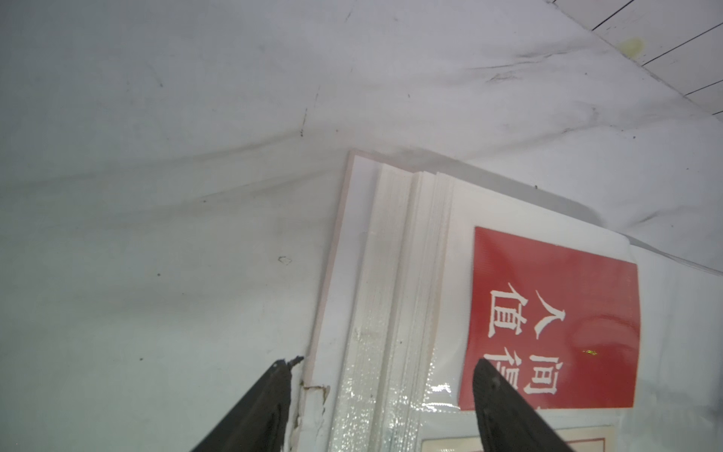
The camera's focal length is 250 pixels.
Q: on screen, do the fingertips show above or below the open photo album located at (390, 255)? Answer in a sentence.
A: The fingertips appear below the open photo album located at (390, 255) in the photo.
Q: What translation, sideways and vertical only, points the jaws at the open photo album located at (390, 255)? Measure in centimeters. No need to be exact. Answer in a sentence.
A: Lining up the fingers on the open photo album located at (390, 255) means moving them 1 cm right and 1 cm up.
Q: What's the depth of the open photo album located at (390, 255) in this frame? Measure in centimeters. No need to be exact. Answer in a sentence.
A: The depth of the open photo album located at (390, 255) is 15 cm.
